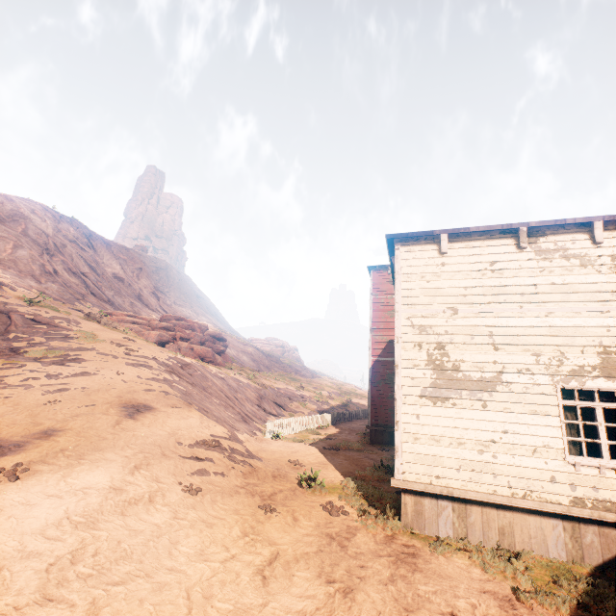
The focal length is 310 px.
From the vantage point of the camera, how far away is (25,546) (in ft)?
15.1

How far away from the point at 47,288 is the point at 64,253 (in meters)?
10.4

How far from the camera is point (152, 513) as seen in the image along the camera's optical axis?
19.6 feet

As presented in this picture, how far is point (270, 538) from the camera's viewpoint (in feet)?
20.0

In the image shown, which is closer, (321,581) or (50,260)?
(321,581)

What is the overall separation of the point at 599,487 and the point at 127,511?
29.9 ft

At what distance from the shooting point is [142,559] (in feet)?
15.6

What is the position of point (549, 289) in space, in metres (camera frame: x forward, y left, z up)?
(7.16, -5.60, 0.44)

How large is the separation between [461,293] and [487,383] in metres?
2.22

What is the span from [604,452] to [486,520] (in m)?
2.70

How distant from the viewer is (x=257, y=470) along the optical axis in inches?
399

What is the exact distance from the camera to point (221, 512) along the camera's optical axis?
6.79 meters

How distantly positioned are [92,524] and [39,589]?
1.51 meters

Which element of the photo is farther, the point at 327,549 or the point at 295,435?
the point at 295,435

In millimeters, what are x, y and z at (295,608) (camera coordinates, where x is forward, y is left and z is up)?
(4234, 165, -4135)

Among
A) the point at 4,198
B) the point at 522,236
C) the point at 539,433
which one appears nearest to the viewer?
the point at 539,433

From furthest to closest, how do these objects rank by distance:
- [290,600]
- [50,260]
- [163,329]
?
[50,260]
[163,329]
[290,600]

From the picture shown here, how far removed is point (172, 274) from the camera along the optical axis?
7219 cm

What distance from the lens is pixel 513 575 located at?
5.39 m

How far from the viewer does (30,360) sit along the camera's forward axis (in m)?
13.4

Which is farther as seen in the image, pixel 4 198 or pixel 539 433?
pixel 4 198

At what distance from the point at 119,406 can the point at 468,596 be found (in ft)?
36.3

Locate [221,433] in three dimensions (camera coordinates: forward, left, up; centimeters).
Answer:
(1134, 317, -462)
